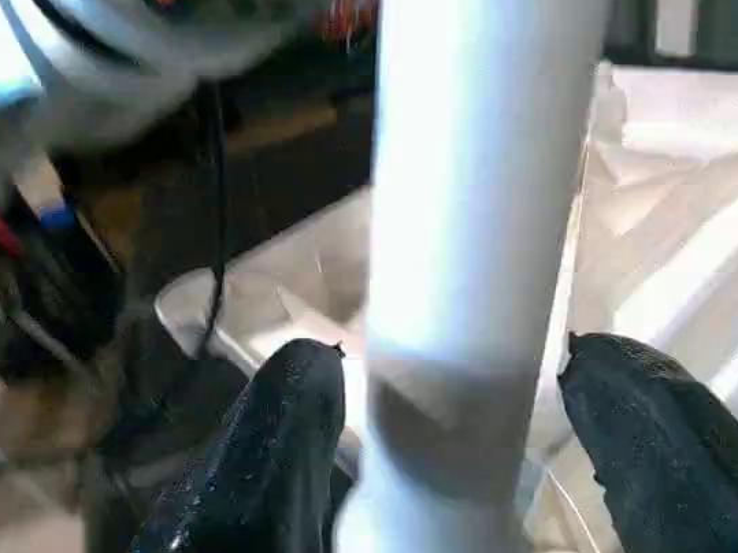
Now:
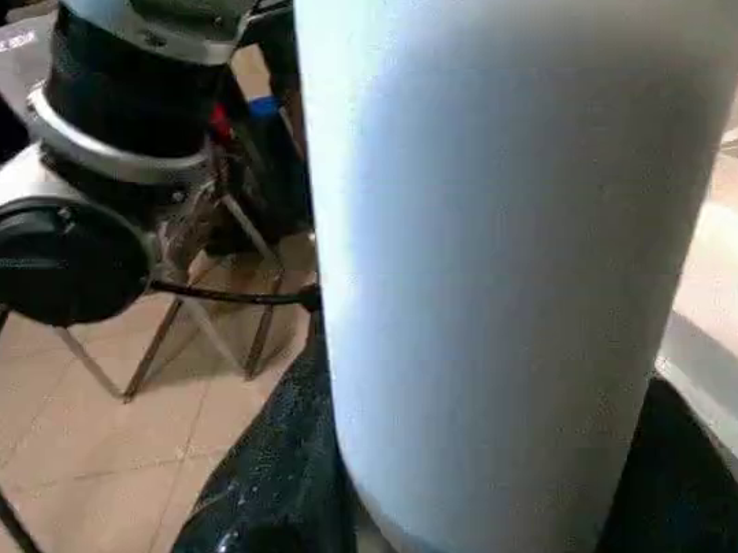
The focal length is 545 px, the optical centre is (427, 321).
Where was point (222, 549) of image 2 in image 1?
on the gripper
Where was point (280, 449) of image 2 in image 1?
on the gripper
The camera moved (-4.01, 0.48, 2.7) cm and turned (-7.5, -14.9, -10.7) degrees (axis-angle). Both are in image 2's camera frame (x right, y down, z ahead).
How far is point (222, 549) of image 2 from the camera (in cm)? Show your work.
Match in image 1: it moves with the camera, so can't triangulate
Depth by eye ≈ 5.2 cm
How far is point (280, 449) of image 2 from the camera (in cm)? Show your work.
Match in image 1: it moves with the camera, so can't triangulate
Depth by eye ≈ 6.3 cm
